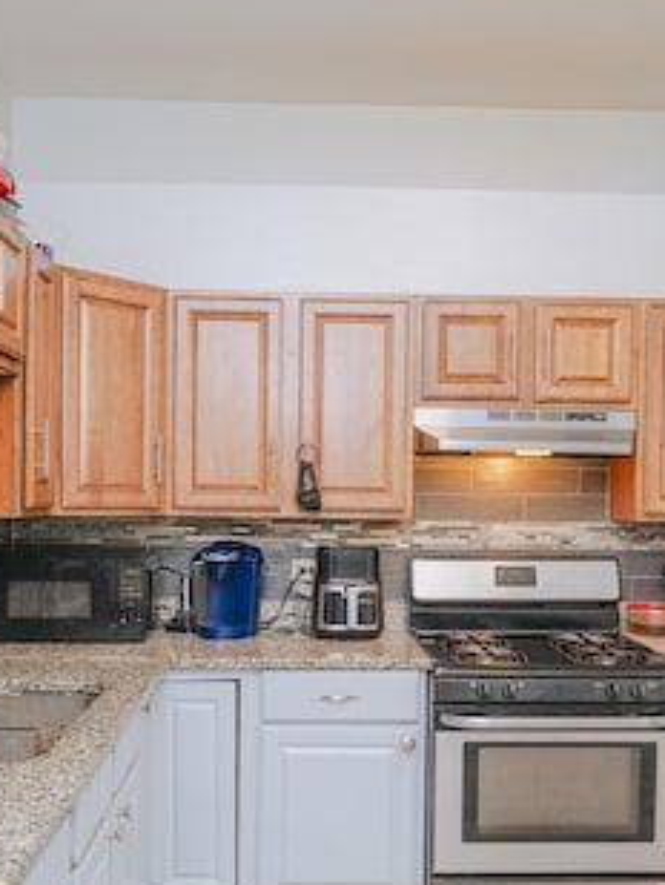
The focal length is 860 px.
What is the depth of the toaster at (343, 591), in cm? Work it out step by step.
Edge pixels: (347, 544), (347, 639)
True span ≈ 31.5 cm
Apparent span = 639 - 544 = 95 px
Distance from the camera = focal length * true span / apparent span = 860 * 31.5 / 95 = 285.2 cm
